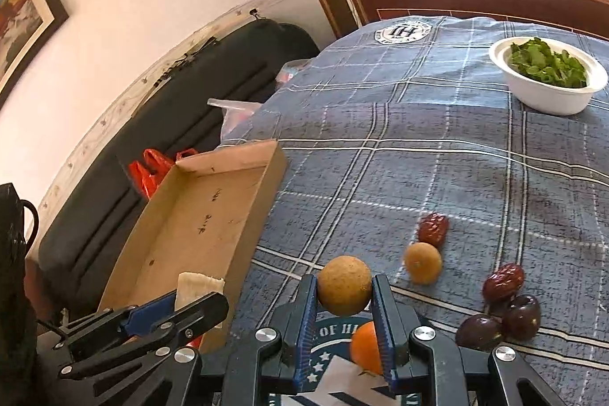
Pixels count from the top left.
the tan round fruit at (346,278) grasp width (cm) ... 2.3
nearer item, the tan round fruit at (346,278) vs the red date at (506,282) ... tan round fruit
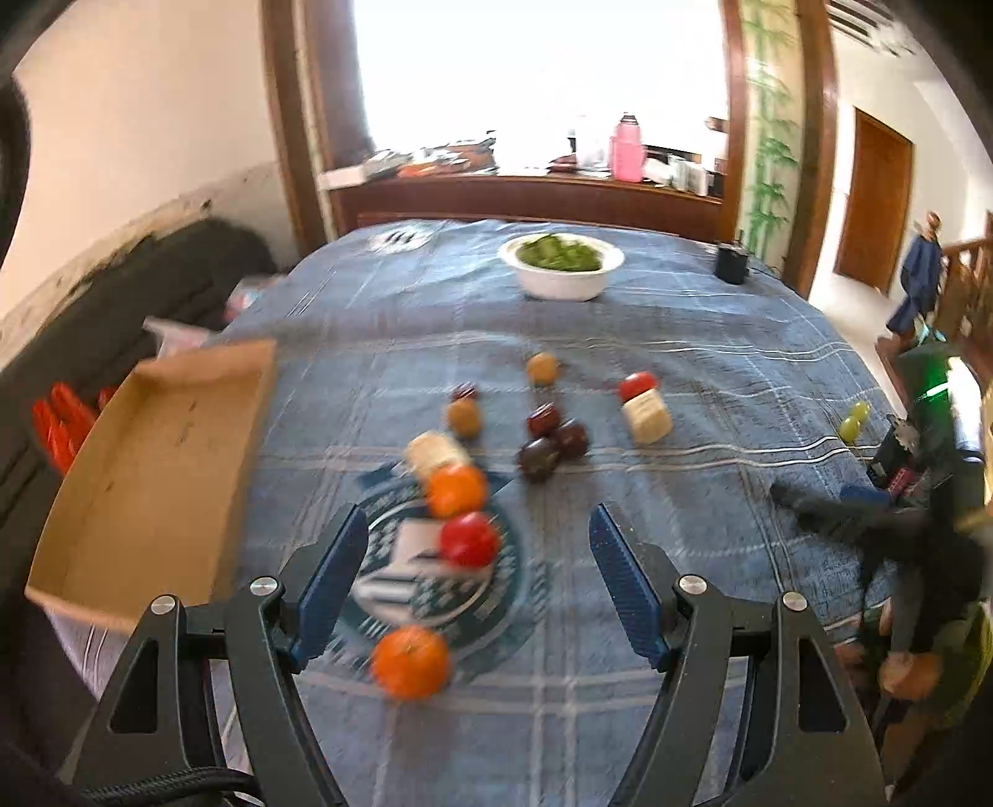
the red tomato at (470,542) grasp width (cm) ... 3.2
nearer item, the partly hidden orange at (411,662) vs the red tomato at (470,542) ... partly hidden orange
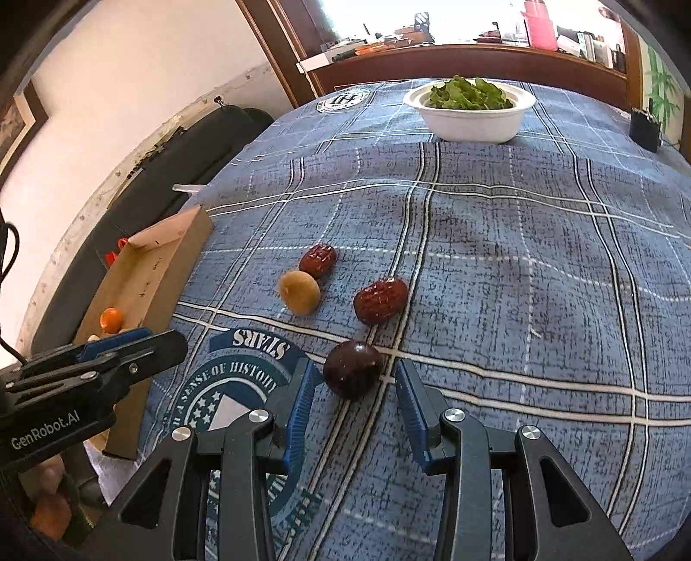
the red date at (378,302) grasp width (cm) ... 2.0
